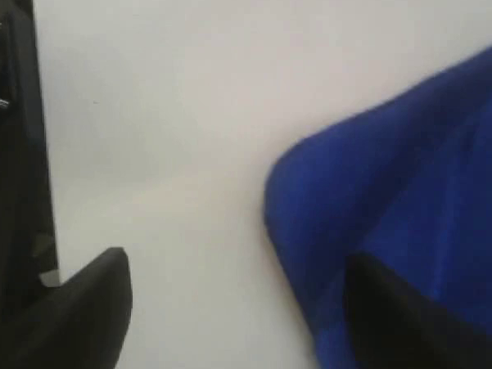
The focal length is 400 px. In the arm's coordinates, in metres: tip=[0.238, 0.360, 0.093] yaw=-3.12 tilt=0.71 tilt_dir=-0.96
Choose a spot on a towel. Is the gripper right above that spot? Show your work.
Towel: at (401, 182)
Going straight down, the gripper lands at: (304, 274)
Error right in the picture ≈ 0.046 m
Error up in the picture ≈ 0.041 m
Picture right, in the arm's axes = (cos(yaw), sin(yaw)) = (cos(-3.12), sin(-3.12)) = (-1.000, -0.022)
Picture up, in the arm's axes = (-sin(yaw), cos(yaw)) = (0.022, -1.000)
Move = error right × picture right + error up × picture up = 0.046 × (-1.000, -0.022) + 0.041 × (0.022, -1.000) = (-0.045, -0.042) m
Target = tip + move = (0.238, 0.360) + (-0.045, -0.042) = (0.193, 0.318) m
Distance to move = √((-0.045)² + (-0.042)²) = 0.062 m
Lined up (within 0.02 m)? 0.062 ≥ 0.02, so no
